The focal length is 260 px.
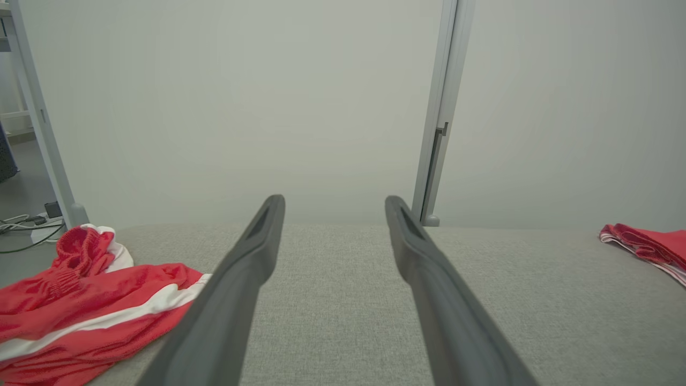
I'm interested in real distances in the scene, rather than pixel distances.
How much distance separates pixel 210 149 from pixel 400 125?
49.4cm

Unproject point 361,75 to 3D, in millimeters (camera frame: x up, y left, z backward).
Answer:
(259, -43, -614)

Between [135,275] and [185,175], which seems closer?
[135,275]

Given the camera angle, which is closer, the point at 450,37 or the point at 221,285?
the point at 221,285

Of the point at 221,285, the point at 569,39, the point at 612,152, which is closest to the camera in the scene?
the point at 221,285

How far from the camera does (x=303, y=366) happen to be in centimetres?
21.3

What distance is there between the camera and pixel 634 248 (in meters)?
0.388

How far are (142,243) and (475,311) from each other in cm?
47.3

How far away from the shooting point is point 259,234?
0.271ft

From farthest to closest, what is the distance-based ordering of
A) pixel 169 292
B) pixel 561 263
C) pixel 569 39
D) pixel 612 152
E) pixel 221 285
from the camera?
pixel 612 152 > pixel 569 39 > pixel 561 263 > pixel 169 292 > pixel 221 285

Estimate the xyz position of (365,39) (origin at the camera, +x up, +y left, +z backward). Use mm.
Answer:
(331, -49, -586)

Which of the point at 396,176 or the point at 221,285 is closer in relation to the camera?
the point at 221,285

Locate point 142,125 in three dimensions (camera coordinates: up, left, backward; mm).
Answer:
(154, 515, -655)

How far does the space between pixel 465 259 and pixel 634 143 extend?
0.725 m

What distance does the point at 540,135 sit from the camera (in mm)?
665

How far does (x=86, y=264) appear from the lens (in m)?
0.285

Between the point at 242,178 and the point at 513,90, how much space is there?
72.3 centimetres

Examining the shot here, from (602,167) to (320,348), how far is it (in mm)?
891

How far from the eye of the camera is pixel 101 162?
2.270ft

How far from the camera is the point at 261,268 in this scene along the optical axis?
0.079 metres

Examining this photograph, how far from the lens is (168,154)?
684 mm

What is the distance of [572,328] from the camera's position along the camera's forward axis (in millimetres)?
250
